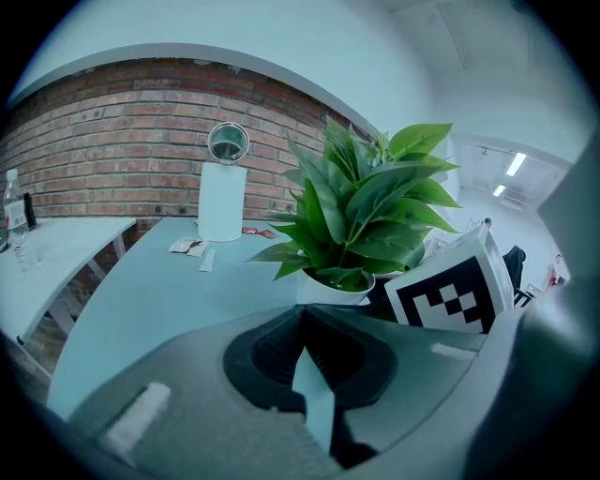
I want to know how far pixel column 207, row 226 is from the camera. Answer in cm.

35.2

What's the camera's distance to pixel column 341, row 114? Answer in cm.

63.1

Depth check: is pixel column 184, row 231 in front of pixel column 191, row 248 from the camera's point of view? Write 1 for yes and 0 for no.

0

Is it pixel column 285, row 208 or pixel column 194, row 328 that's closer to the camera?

pixel column 194, row 328

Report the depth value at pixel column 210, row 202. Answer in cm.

33.4

